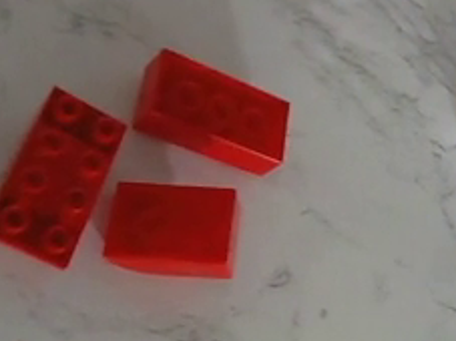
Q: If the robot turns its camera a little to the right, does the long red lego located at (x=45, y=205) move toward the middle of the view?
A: No.
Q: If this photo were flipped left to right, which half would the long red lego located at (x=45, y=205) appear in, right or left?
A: Right.
